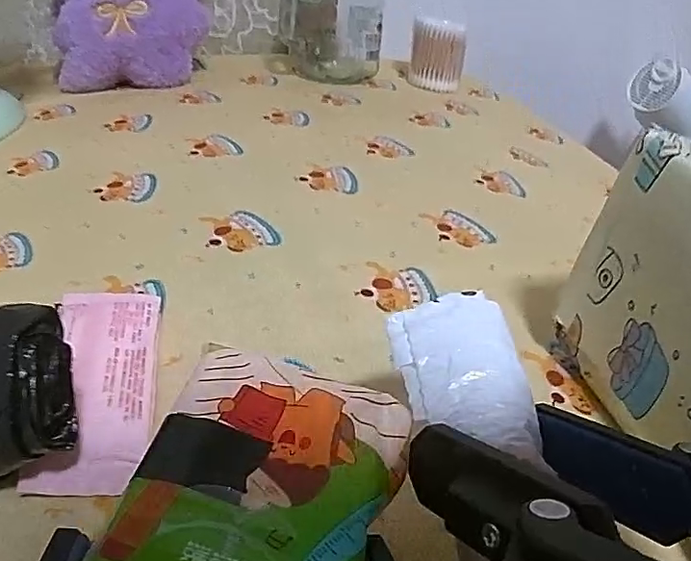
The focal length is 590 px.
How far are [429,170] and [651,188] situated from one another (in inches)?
8.39

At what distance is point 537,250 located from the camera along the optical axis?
31.7 cm

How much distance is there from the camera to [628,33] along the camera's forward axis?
772mm

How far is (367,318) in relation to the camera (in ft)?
0.790

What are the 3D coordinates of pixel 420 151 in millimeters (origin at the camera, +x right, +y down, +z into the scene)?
(55, -92, 416)

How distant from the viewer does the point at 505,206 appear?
1.173 ft

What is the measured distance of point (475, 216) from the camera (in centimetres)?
33.8

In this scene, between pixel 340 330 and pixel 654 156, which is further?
pixel 340 330

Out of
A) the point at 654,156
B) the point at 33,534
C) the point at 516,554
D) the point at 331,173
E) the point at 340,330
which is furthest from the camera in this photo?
the point at 331,173

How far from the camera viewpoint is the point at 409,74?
0.598 m

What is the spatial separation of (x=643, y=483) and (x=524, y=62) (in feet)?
2.441

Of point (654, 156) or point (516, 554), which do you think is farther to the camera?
point (654, 156)

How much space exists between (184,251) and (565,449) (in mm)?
190

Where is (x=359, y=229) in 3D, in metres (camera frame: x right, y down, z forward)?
(0.008, -0.026, 0.303)

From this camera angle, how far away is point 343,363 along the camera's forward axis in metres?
0.215

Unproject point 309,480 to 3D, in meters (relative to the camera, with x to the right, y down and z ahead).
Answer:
(-0.007, 0.040, 0.114)

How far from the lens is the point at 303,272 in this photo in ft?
0.860

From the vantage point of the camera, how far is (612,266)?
0.204 m

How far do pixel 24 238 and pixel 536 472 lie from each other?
0.843ft

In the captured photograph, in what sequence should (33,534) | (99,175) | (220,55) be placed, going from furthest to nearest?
(220,55), (99,175), (33,534)

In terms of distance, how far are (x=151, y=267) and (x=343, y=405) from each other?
0.502ft

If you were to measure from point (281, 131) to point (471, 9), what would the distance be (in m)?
0.415
